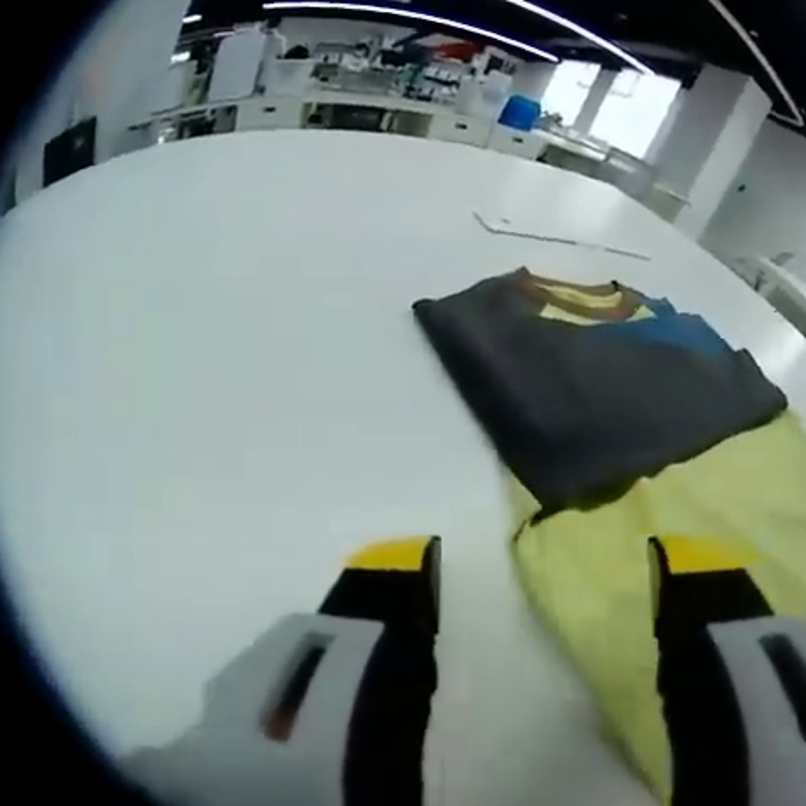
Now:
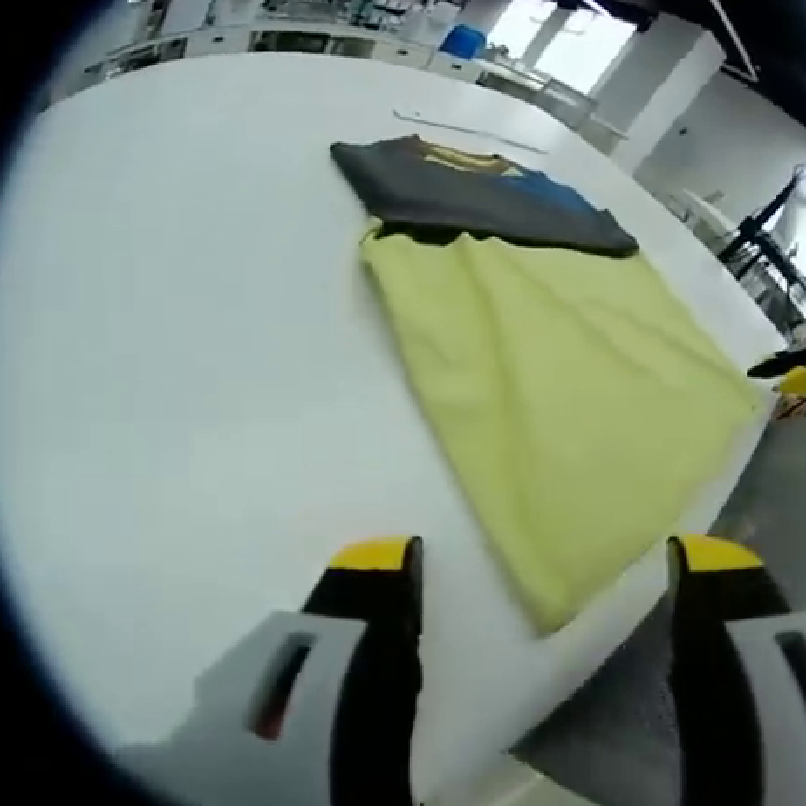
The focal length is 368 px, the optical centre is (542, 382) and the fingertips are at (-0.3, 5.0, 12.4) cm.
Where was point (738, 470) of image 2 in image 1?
out of view
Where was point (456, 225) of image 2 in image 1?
[628, 472]
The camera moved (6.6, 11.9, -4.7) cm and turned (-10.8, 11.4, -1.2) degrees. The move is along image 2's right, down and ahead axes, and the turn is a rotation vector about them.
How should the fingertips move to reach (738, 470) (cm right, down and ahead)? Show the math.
Match in image 1: out of view, so can't triangulate
Estimated depth ≈ 27.3 cm
Right of the camera ≈ 16.6 cm
Down from the camera ≈ 7.4 cm
Offset = (right, down, depth) - fingertips = (16.6, 7.4, 27.3) - (-0.3, 5.0, 12.4) = (16.9, 2.4, 14.9) cm
Between the fingers? no
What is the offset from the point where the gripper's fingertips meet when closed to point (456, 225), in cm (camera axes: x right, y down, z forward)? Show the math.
Match in image 1: (628, 472)
Lens distortion: too large to triangulate
Estimated depth ≈ 24.6 cm
Right of the camera ≈ -6.3 cm
Down from the camera ≈ -11.4 cm
Offset = (right, down, depth) - fingertips = (-6.3, -11.4, 24.6) - (-0.3, 5.0, 12.4) = (-6.0, -16.4, 12.2) cm
Between the fingers? no
